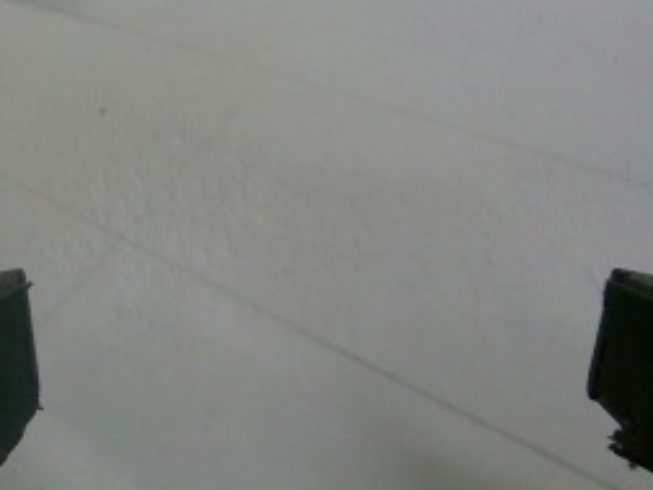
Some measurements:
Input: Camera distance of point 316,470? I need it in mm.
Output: Roughly 141 mm from the viewpoint.
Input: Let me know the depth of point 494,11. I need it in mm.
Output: Looks like 246 mm.
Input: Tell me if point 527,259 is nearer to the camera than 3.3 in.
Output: no
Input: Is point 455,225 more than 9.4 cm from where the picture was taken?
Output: yes
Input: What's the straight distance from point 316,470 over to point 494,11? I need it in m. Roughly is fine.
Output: Just about 0.20 m.
